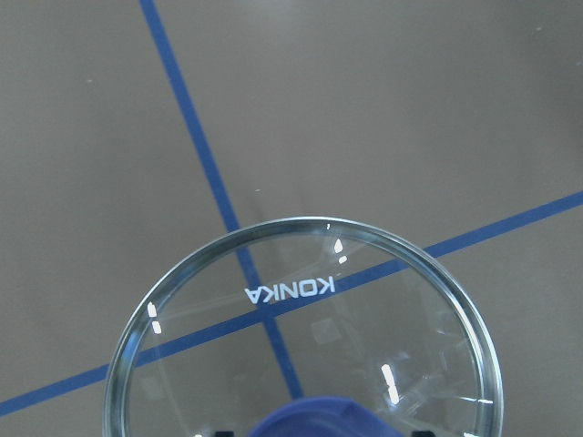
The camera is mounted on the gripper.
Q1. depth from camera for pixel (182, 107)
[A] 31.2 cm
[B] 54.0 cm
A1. A

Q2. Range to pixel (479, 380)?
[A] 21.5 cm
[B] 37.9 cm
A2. A

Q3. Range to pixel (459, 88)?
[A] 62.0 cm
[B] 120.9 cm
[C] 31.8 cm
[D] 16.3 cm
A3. C

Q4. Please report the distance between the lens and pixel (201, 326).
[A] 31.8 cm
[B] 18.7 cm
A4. A

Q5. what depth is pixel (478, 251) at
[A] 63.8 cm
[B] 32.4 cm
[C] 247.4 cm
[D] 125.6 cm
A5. B

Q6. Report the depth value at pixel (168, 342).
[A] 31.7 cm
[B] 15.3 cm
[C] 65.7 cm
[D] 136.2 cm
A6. A

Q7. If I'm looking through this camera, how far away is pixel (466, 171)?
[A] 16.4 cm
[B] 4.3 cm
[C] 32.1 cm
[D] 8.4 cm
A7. C

